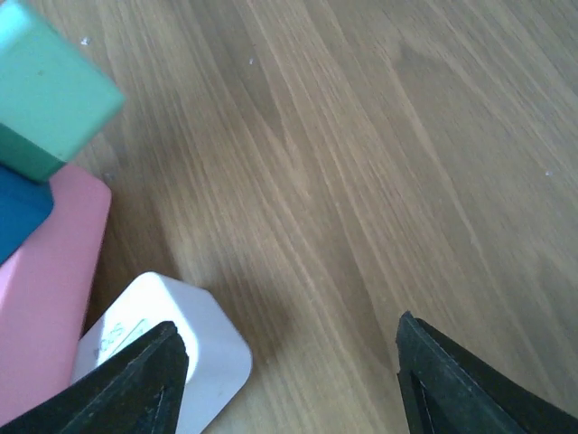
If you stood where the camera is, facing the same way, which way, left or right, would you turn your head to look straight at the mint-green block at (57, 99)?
left

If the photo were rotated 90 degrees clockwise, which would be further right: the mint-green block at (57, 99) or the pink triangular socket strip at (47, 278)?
the mint-green block

